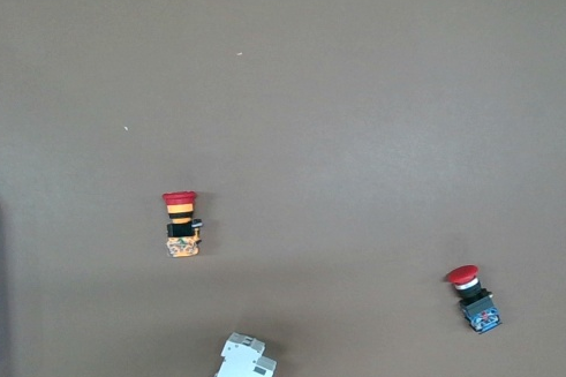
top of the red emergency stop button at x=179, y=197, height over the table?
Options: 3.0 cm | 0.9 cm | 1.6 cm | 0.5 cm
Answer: 3.0 cm
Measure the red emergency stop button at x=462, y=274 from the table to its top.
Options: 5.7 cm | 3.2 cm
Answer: 3.2 cm
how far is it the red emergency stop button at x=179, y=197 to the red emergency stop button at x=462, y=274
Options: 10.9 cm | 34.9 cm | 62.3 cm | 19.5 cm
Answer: 34.9 cm
